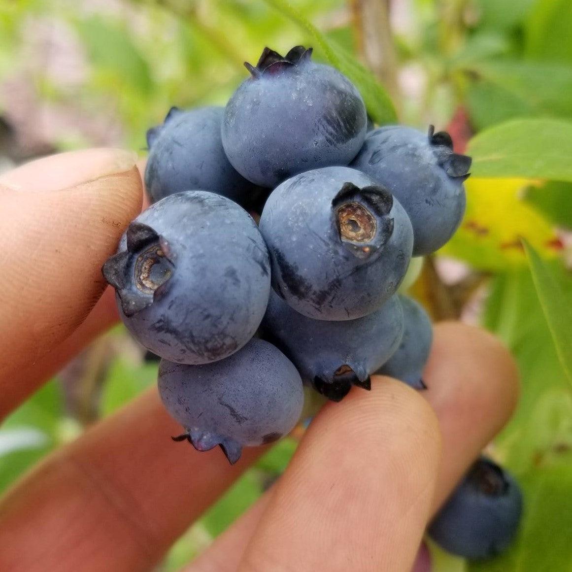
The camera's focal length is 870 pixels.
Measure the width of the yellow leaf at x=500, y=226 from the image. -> About 1.7 centimeters.
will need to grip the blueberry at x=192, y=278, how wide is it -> About 1.7 centimeters.
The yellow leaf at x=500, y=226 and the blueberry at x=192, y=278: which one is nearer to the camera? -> The blueberry.
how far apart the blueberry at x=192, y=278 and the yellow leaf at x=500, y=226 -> About 6.1 centimeters.
